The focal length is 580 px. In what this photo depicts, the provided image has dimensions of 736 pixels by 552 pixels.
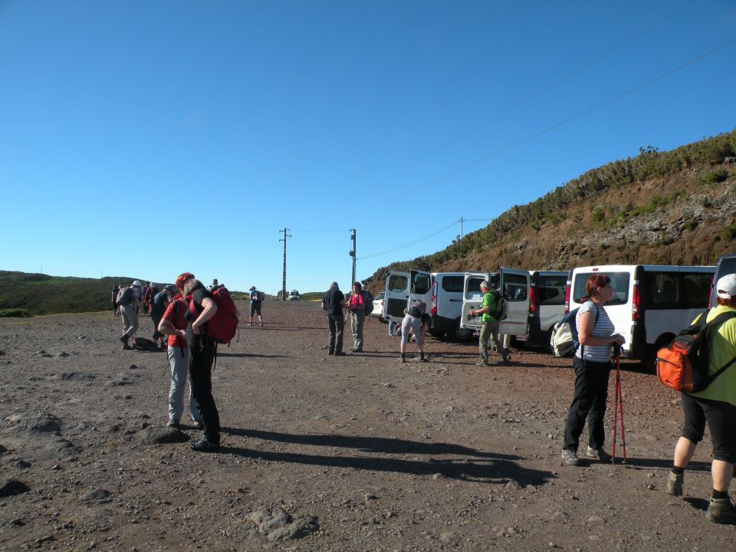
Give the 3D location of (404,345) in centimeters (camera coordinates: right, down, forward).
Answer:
(79, 151, 1259)

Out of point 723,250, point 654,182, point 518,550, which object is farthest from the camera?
point 654,182

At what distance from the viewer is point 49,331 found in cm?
2027

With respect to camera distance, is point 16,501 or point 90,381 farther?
point 90,381

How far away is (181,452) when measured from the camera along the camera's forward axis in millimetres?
5570

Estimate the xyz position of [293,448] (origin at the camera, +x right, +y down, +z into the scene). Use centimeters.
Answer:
(-76, 174, 587)

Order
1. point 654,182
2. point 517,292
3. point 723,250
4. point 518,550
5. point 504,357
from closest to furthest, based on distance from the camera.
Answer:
1. point 518,550
2. point 504,357
3. point 517,292
4. point 723,250
5. point 654,182

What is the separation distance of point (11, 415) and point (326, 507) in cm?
466

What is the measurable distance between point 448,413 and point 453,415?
0.14 metres

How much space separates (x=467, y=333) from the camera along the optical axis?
17.2 m

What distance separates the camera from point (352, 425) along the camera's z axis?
6859mm

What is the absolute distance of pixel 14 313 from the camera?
39.0 metres

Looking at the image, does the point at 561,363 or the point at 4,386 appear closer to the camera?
the point at 4,386

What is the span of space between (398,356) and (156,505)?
9928 mm

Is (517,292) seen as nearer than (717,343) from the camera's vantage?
No

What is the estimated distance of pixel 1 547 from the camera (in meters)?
3.54

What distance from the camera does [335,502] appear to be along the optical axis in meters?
4.40

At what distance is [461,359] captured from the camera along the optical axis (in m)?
13.3

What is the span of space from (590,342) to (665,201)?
2451 cm

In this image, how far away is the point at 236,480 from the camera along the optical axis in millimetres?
4875

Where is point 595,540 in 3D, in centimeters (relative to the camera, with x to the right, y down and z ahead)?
(148, 172, 379)

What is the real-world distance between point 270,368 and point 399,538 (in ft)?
26.1

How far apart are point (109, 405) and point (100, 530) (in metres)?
4.14
